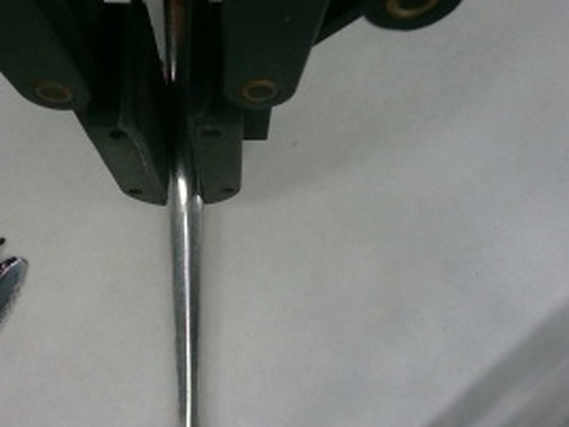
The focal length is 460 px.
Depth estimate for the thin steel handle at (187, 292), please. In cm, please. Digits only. 11
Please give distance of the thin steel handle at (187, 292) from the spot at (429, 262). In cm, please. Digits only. 6
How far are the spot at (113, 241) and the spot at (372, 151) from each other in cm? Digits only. 7
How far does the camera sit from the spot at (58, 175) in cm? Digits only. 11
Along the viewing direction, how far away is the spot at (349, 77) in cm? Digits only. 11
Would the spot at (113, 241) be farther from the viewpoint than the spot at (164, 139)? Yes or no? yes
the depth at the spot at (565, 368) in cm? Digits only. 12
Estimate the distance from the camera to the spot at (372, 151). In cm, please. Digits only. 11
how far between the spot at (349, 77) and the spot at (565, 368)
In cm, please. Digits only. 9
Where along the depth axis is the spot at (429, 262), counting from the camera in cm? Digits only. 11
